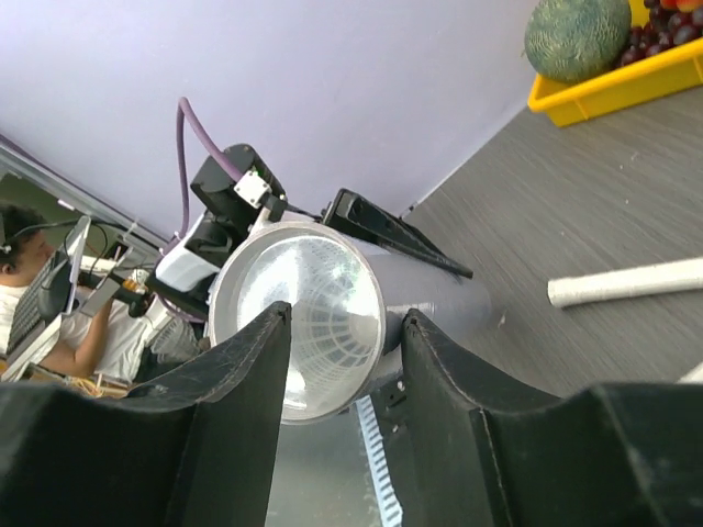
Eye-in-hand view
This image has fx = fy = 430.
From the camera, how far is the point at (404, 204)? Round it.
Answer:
86 centimetres
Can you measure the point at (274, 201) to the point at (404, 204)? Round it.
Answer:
59 centimetres
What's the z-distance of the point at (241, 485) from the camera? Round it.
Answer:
8 centimetres
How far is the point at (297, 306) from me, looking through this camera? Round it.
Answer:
18 centimetres
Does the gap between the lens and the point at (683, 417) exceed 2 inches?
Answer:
no
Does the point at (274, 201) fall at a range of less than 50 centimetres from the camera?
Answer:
yes
